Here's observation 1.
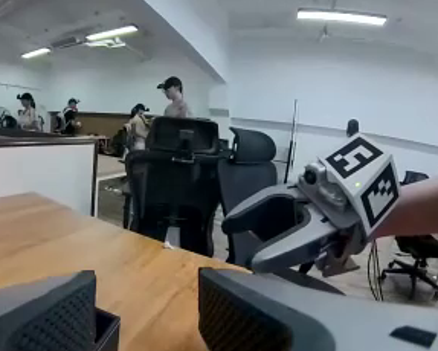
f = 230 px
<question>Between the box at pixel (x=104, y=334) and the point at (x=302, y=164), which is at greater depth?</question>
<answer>The point at (x=302, y=164).</answer>
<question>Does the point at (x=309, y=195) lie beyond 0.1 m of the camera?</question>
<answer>Yes.</answer>
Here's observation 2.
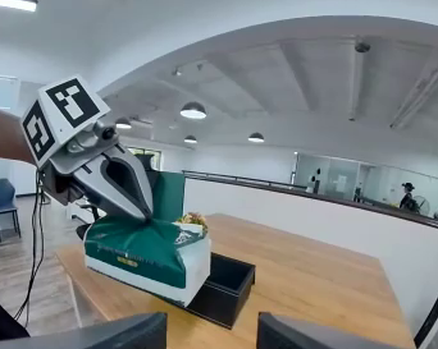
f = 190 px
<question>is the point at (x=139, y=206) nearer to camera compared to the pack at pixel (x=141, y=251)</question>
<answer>No.</answer>
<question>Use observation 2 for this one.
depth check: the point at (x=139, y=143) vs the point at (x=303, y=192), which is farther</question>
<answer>The point at (x=139, y=143).</answer>
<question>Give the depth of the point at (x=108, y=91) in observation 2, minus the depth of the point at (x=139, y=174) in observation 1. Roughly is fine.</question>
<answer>1.7 m.</answer>
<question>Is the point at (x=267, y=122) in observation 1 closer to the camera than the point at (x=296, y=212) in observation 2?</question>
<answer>No.</answer>
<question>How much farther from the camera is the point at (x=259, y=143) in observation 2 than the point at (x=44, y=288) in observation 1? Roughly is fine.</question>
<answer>6.4 m.</answer>
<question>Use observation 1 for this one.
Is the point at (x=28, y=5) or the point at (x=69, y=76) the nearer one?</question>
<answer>The point at (x=28, y=5).</answer>
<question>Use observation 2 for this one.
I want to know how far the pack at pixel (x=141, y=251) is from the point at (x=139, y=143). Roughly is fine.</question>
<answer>6.6 m.</answer>
